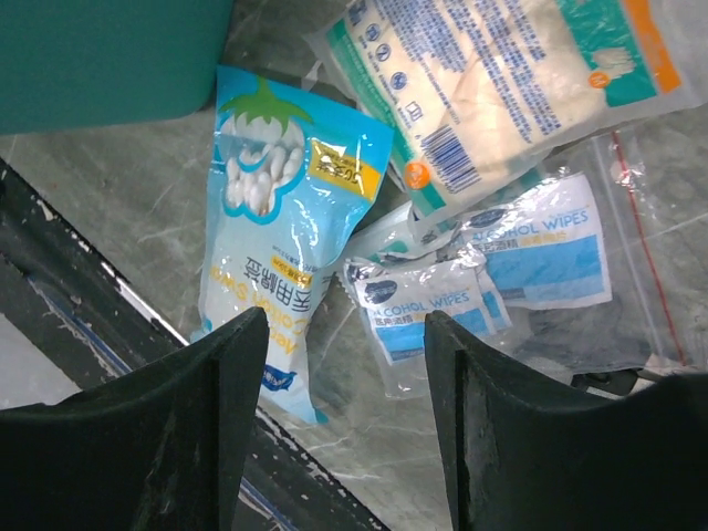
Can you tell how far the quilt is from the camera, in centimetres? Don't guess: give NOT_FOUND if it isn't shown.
NOT_FOUND

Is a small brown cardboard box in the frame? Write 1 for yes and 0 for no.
0

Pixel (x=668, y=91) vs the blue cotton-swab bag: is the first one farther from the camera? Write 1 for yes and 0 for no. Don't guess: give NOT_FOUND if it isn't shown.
0

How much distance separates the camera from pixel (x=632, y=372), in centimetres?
About 17.2 centimeters

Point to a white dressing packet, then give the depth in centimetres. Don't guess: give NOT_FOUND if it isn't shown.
(x=498, y=77), 13.7 centimeters

